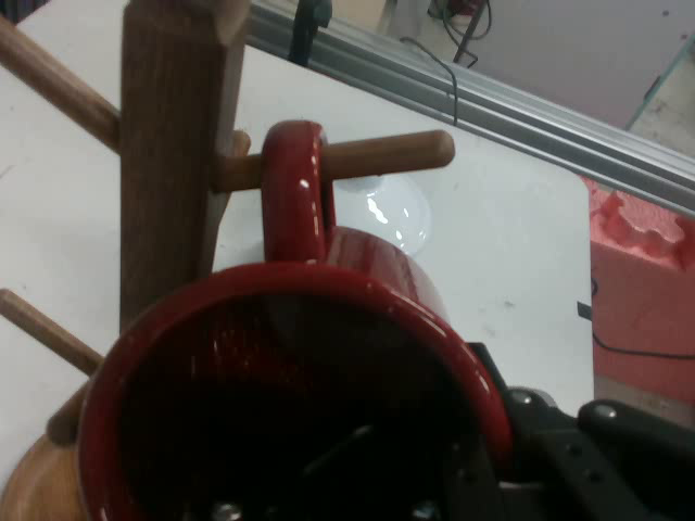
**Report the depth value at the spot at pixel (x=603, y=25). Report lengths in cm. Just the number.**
102

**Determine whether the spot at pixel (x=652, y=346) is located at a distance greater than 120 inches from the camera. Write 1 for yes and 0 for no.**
0

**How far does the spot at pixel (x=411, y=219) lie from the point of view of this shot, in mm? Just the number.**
430

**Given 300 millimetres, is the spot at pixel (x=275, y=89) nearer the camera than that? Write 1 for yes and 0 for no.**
0

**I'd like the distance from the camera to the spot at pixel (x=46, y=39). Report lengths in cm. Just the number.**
64

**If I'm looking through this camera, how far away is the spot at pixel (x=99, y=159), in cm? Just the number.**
56

